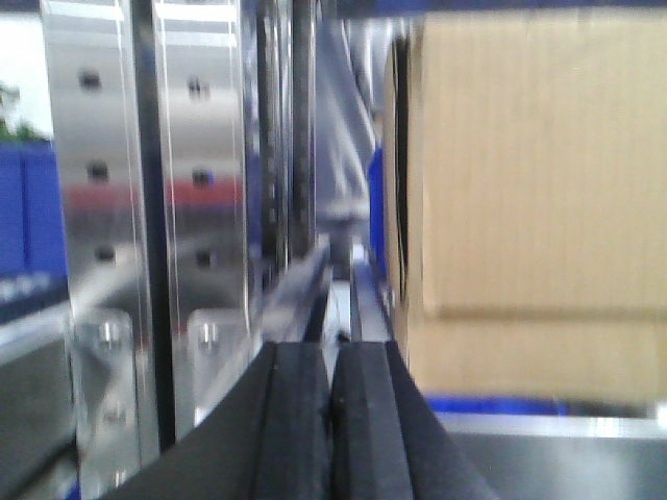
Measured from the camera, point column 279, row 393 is eight centimetres away.
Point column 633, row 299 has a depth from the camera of twenty-five centimetres.
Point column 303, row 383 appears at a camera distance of eight centimetres.
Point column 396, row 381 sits nine centimetres from the camera.
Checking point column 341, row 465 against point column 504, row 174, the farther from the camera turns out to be point column 504, row 174.
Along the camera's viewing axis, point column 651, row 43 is twenty-three centimetres out.
